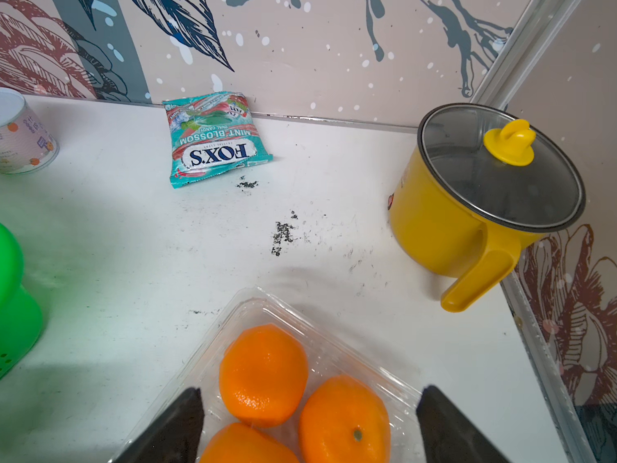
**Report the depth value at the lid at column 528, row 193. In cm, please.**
25.6 cm.

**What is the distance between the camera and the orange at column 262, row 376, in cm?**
21.8 cm.

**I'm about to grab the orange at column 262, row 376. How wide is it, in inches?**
2.7 in.

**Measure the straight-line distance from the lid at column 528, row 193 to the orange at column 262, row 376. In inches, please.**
11.1 in.

